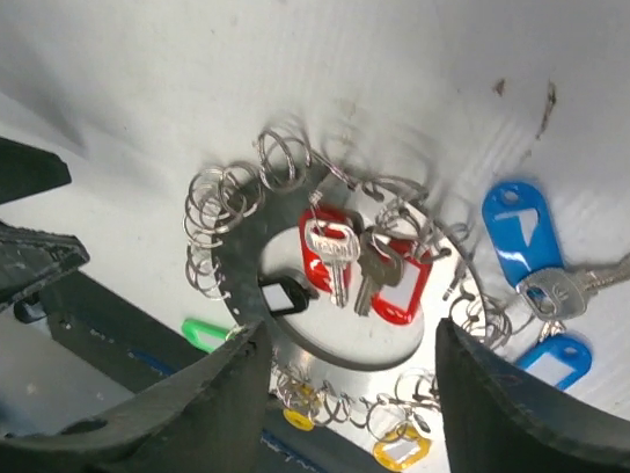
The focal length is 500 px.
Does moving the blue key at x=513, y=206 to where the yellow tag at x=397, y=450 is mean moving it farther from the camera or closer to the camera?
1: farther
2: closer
1
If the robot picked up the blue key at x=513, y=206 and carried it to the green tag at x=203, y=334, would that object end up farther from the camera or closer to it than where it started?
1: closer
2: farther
2
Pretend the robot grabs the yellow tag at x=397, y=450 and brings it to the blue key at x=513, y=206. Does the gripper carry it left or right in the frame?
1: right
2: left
1
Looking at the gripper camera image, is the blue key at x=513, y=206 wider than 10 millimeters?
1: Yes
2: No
1
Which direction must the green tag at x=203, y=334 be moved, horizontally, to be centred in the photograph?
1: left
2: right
2
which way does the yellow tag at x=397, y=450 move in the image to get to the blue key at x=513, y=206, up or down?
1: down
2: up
2
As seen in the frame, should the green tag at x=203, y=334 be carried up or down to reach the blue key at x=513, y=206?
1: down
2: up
2
